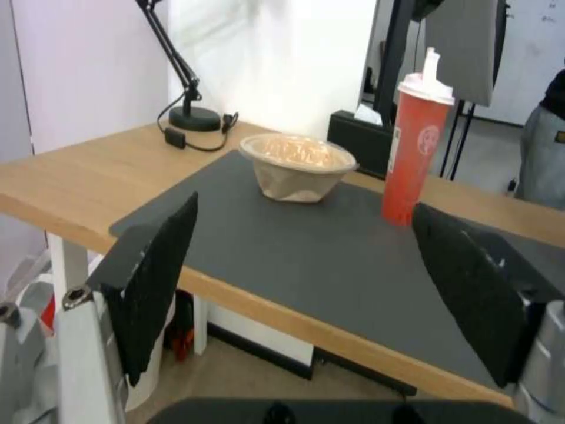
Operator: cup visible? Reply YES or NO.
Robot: YES
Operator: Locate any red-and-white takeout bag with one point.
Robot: red-and-white takeout bag not visible
